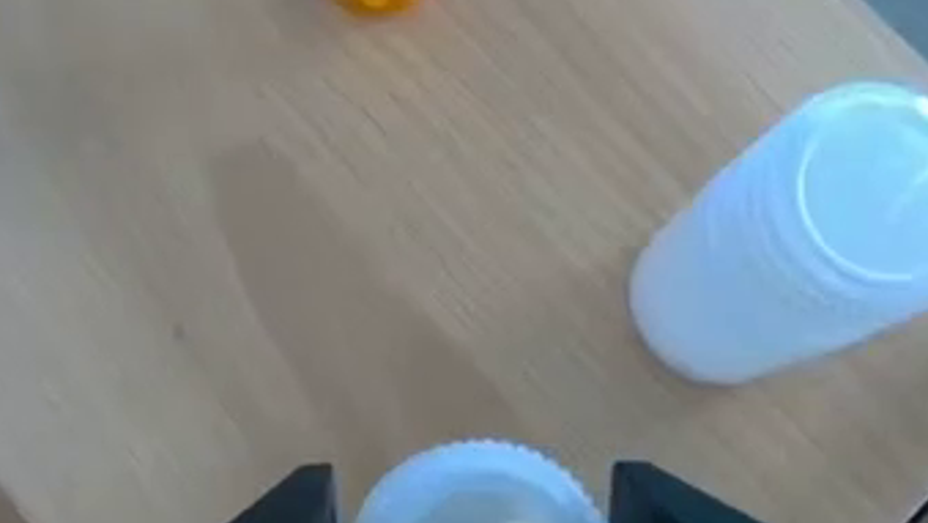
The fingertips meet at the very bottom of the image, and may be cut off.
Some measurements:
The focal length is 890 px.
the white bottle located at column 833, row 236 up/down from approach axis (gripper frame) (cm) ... up 2.9
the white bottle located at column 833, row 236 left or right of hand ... right
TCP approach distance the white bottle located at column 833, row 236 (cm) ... 1.7
